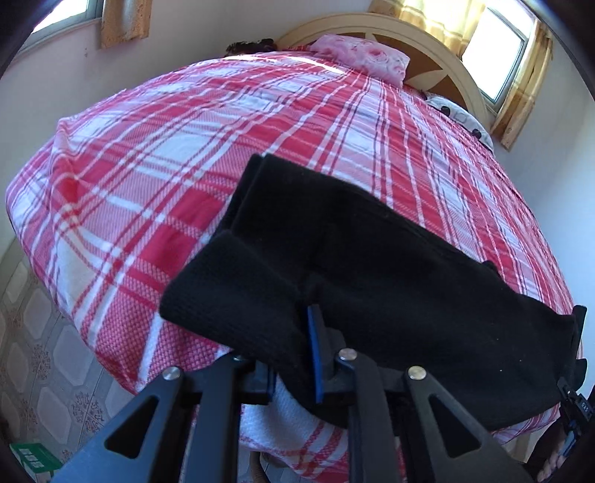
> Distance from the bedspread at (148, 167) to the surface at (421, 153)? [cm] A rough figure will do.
42
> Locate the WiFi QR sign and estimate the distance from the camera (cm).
Not in frame
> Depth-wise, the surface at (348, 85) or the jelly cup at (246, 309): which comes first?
Not in frame
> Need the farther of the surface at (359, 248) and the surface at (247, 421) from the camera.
surface at (359, 248)
